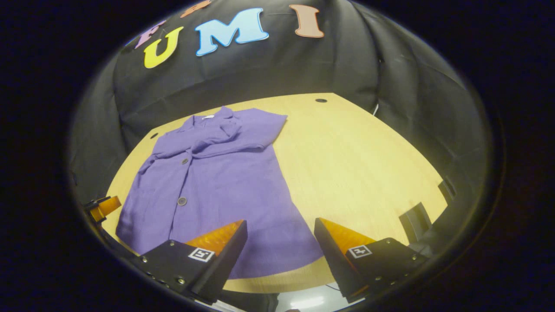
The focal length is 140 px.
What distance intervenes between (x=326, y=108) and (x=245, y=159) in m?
0.393

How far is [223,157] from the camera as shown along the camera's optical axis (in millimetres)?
303

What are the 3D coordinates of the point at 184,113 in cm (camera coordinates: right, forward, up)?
(-52.0, 60.5, 29.2)

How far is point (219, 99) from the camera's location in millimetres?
599

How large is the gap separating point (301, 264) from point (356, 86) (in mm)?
844

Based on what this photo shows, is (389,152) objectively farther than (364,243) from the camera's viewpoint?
Yes

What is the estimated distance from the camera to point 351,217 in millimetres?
174

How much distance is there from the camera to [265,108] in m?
0.535

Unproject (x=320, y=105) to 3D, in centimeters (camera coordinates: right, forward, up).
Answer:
(17.1, 50.8, 24.7)

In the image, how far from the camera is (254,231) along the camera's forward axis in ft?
0.564

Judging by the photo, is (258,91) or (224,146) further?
(258,91)

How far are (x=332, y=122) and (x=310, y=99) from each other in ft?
0.870

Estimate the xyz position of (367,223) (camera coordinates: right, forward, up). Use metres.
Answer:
(0.137, 0.160, -0.112)

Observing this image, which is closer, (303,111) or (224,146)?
(224,146)

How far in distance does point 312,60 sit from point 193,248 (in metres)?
0.802

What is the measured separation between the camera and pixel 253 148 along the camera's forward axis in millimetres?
319

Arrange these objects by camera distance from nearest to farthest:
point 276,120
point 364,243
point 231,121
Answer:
point 364,243
point 276,120
point 231,121

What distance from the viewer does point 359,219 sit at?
6.68 inches

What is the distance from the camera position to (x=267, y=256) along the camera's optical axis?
0.462ft

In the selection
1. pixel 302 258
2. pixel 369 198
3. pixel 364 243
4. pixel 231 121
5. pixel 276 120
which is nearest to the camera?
pixel 364 243

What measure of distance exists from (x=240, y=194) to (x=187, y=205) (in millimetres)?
110

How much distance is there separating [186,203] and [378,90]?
95.8 cm

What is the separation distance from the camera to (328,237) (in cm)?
9.9
